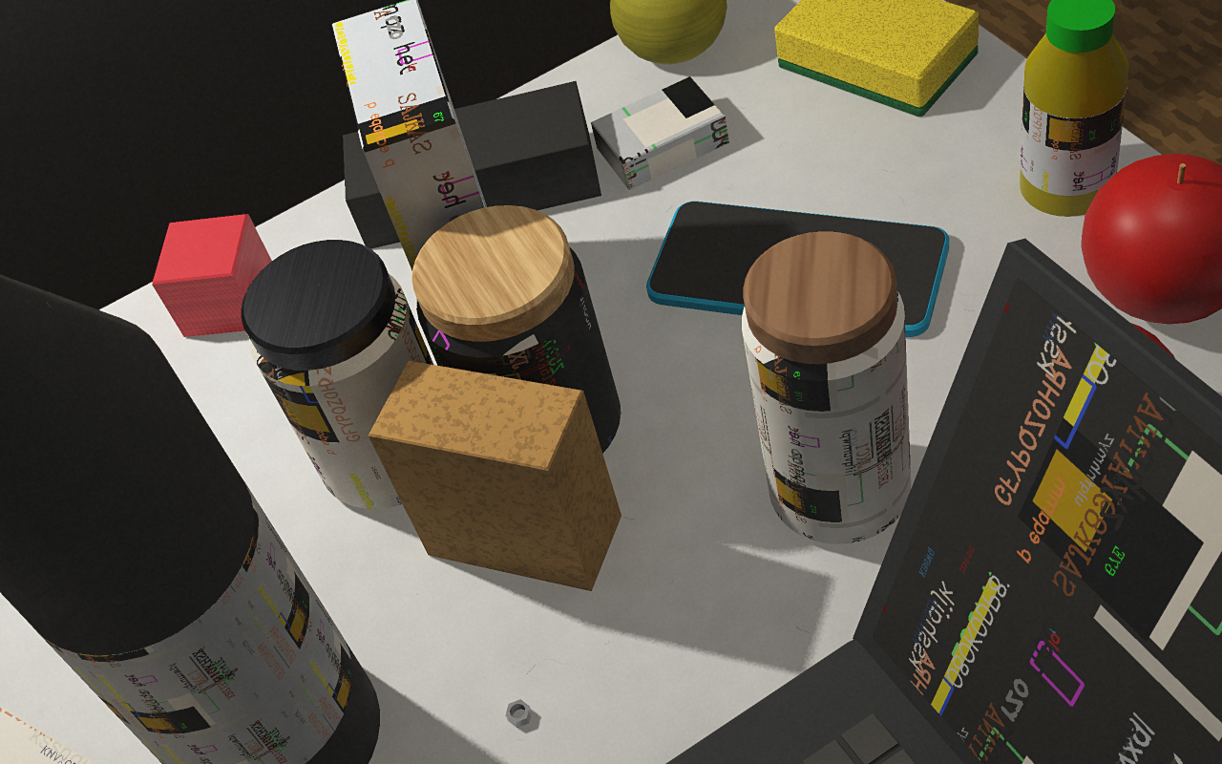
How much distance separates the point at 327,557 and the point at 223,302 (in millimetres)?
168

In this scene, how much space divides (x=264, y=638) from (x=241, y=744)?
0.172 feet

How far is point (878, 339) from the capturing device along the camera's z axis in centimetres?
57.3

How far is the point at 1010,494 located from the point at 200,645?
0.947ft

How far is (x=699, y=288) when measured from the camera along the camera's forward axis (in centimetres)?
77.1

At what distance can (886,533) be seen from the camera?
671 millimetres

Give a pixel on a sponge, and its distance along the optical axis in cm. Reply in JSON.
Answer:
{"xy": [880, 48], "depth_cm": 82.9}

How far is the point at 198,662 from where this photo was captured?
531mm

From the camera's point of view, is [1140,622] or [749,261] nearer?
[1140,622]

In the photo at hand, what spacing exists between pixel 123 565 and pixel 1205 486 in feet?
1.109

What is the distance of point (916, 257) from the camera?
0.758m

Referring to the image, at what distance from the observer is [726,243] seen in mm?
788

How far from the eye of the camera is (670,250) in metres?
0.791

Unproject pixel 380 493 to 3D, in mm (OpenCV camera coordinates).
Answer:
(-109, 53, 712)

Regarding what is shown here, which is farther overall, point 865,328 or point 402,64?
point 402,64

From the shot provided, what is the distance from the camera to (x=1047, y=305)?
1.620 ft

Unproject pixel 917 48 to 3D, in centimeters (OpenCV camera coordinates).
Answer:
(16.8, -18.2, 82.3)

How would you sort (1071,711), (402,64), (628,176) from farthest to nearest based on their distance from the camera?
1. (628,176)
2. (402,64)
3. (1071,711)

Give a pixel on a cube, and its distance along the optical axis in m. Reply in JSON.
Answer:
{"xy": [209, 272], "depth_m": 0.788}
